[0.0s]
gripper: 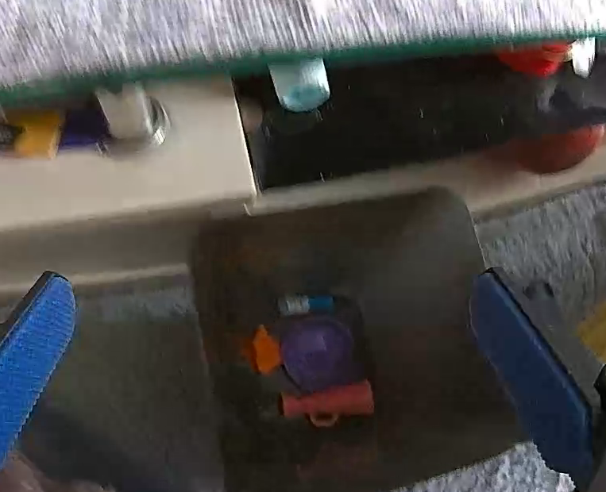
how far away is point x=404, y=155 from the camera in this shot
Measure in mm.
353

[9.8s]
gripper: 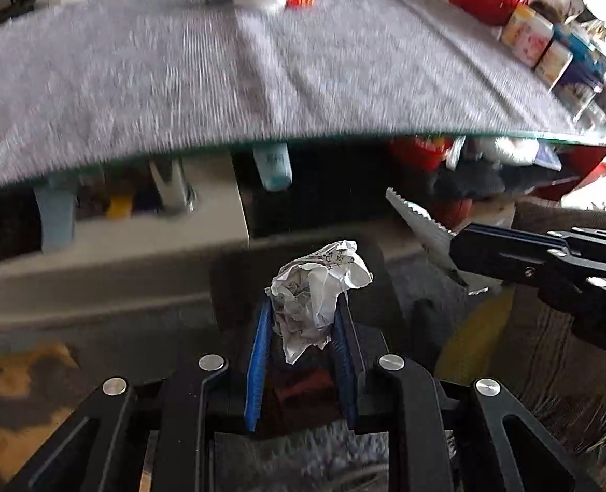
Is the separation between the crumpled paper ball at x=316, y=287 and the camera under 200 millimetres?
yes

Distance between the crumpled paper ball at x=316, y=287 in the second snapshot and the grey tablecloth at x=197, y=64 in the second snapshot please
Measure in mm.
222

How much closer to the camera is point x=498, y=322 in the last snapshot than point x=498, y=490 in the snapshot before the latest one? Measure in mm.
135

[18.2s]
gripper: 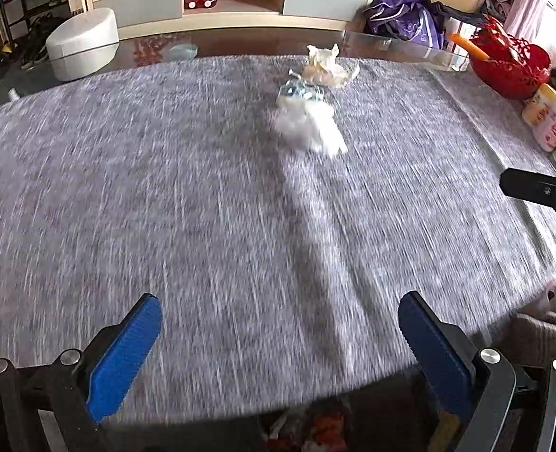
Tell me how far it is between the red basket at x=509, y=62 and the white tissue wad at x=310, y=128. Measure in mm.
506

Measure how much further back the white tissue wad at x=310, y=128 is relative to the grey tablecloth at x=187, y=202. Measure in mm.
34

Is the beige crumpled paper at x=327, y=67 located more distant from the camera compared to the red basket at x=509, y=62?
no

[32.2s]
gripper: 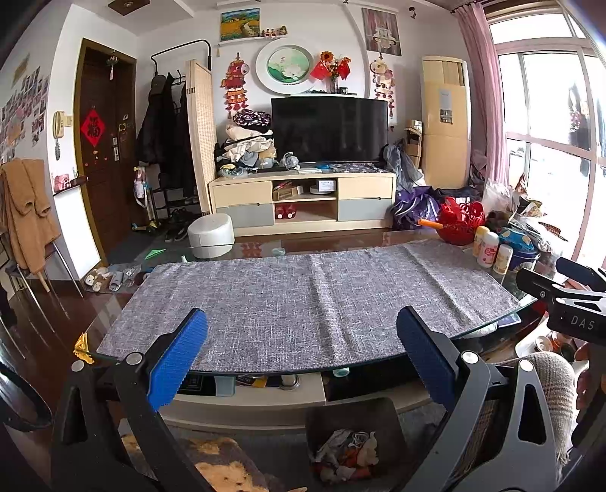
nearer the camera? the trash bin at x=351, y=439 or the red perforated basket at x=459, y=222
trash bin

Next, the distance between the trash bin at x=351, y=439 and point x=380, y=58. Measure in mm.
2744

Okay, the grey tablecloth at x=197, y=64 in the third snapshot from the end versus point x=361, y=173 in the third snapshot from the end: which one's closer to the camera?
grey tablecloth at x=197, y=64 in the third snapshot from the end

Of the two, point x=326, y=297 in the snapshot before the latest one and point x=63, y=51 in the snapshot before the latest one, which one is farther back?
point x=63, y=51 in the snapshot before the latest one

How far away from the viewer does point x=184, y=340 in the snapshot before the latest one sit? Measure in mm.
171

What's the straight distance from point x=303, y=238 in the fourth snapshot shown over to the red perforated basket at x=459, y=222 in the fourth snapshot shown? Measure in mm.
1222

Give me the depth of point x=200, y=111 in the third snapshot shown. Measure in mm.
281

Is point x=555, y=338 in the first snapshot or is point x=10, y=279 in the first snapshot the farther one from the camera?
point x=10, y=279 in the first snapshot

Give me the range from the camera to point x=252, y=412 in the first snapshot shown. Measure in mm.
269

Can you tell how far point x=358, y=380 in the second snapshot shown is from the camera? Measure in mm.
74

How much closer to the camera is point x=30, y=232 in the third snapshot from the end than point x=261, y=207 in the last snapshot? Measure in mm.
1475

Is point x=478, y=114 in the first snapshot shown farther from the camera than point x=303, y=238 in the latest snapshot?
no

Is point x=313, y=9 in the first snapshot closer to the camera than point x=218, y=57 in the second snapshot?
yes

